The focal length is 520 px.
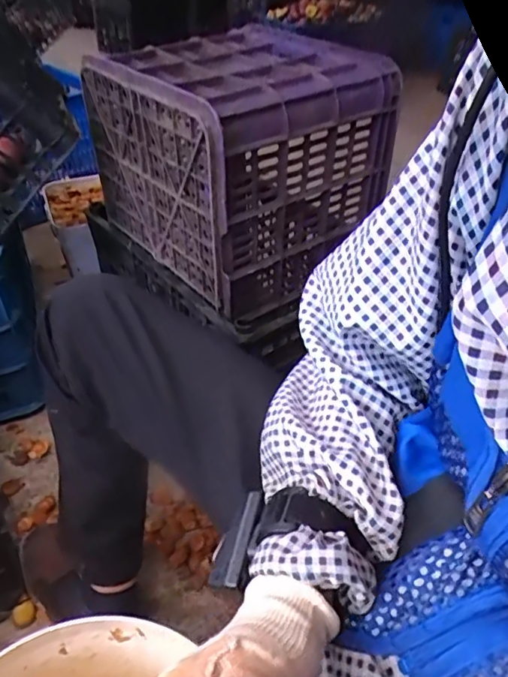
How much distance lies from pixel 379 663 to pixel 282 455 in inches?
5.10

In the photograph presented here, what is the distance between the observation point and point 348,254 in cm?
35.2

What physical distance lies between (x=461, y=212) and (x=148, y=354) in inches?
14.25

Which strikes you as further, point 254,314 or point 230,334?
point 254,314

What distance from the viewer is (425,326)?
0.313 metres

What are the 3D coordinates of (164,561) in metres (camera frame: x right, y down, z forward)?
(-0.128, 0.318, 0.741)

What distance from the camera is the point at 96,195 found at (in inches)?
47.71

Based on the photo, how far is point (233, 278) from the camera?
704mm

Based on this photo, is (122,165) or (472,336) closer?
(472,336)

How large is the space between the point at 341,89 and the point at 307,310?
39.6 cm

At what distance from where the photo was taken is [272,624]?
0.262 m

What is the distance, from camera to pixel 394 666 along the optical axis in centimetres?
28.6

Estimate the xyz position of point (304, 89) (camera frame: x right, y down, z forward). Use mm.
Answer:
(63, -310, 649)

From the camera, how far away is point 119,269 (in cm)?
102.8

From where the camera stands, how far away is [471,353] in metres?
0.178

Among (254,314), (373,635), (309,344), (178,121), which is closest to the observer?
(373,635)

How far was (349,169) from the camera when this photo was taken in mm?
739

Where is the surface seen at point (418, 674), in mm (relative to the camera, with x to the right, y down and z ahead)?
(86, 176, 272)

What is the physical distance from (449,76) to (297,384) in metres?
2.643

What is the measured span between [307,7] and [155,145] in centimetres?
228.4

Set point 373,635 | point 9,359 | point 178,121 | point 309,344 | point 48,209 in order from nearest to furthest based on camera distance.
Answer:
point 373,635, point 309,344, point 178,121, point 9,359, point 48,209

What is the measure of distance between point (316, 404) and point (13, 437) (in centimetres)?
70.4

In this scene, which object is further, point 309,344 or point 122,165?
point 122,165
